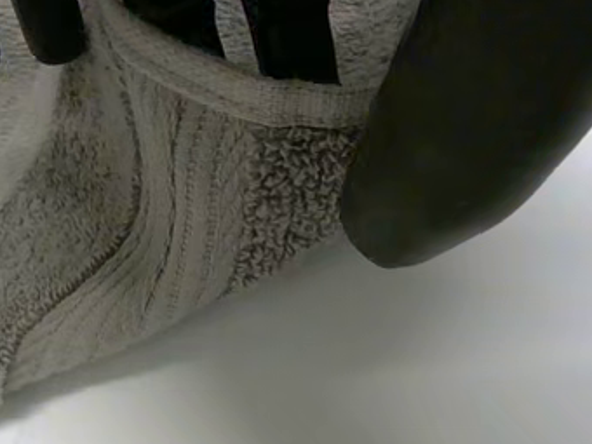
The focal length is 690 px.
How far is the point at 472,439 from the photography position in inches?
6.55

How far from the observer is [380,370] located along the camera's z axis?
0.180m

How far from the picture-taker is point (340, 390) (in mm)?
180

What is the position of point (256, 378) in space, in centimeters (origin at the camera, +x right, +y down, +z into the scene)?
(-1.1, 4.3, 18.7)

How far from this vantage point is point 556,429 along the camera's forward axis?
0.164 metres

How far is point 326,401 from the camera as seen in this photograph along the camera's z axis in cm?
17.9

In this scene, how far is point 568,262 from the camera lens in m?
0.183

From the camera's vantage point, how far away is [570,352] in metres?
0.172

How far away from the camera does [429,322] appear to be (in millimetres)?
183

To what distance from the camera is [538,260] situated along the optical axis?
18.5 cm
